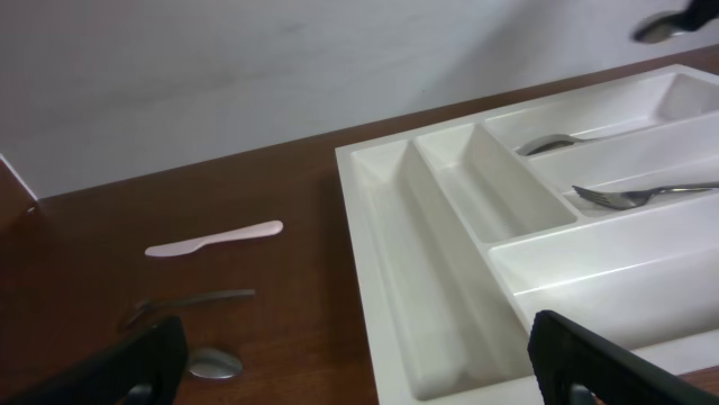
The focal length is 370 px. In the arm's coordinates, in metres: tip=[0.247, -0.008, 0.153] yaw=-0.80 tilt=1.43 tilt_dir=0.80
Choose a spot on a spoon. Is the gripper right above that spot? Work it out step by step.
Spoon: at (215, 362)
Spot straight below the gripper: below the picture
Gap right in the picture ≈ -0.145 m
Gap up in the picture ≈ 0.102 m
Picture right, in the arm's axes = (cos(yaw), sin(yaw)) = (cos(-0.80), sin(-0.80)) = (0.697, -0.717)
Picture up, in the arm's axes = (-sin(yaw), cos(yaw)) = (0.717, 0.697)
Move = gap right × picture right + gap up × picture up = -0.145 × (0.697, -0.717) + 0.102 × (0.717, 0.697) = (-0.028, 0.175) m
Goal = tip + move = (0.247, -0.008) + (-0.028, 0.175) = (0.219, 0.167) m
Distance to move = √((-0.028)² + 0.175²) = 0.177 m
Lined up (within 0.02 m)? 0.177 ≥ 0.02, so no
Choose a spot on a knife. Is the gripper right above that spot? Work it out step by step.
Knife: at (215, 239)
Spot straight below the gripper: below the picture
Gap right in the picture ≈ -0.205 m
Gap up in the picture ≈ 0.266 m
Picture right, in the arm's axes = (cos(yaw), sin(yaw)) = (cos(-0.80), sin(-0.80)) = (0.697, -0.717)
Picture up, in the arm's axes = (-sin(yaw), cos(yaw)) = (0.717, 0.697)
Move = gap right × picture right + gap up × picture up = -0.205 × (0.697, -0.717) + 0.266 × (0.717, 0.697) = (0.048, 0.332) m
Goal = tip + move = (0.247, -0.008) + (0.048, 0.332) = (0.295, 0.324) m
Distance to move = √(0.048² + 0.332²) = 0.335 m
Lined up (within 0.02 m)? 0.335 ≥ 0.02, so no
